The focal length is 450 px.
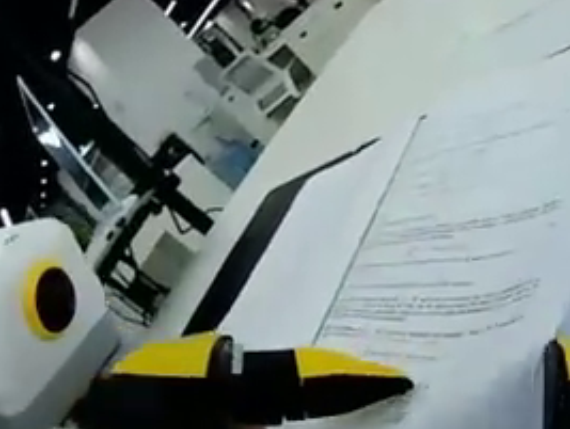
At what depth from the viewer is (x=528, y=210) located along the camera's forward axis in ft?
0.61

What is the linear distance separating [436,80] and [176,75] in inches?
182.90

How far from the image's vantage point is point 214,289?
514 millimetres

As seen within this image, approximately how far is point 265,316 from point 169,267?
1793mm

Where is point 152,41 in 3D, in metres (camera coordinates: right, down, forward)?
(-1.549, -1.852, 4.652)

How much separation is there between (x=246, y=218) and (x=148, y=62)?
178.31 inches

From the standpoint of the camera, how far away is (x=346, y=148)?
477mm

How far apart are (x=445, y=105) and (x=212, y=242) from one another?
442 mm

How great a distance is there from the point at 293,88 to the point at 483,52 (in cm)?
302.7

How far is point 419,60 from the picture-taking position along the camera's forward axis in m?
0.48

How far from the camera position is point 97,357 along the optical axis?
0.542 feet

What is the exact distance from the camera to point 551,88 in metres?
0.23

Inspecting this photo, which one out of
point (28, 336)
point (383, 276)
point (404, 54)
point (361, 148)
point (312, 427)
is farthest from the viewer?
point (404, 54)

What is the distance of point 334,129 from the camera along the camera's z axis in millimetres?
568

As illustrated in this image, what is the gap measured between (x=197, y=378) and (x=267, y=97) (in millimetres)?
3535

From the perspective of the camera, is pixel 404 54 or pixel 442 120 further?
pixel 404 54

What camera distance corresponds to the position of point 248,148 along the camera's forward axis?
4.37m

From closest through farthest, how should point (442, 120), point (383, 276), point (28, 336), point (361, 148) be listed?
point (28, 336) < point (383, 276) < point (442, 120) < point (361, 148)

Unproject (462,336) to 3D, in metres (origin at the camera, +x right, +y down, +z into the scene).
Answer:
(0.071, 0.053, 0.173)

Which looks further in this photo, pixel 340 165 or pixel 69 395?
pixel 340 165

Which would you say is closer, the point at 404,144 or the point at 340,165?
the point at 404,144

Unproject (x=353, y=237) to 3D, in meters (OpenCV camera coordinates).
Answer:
(0.047, 0.017, 0.314)

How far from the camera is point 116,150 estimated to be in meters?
0.76
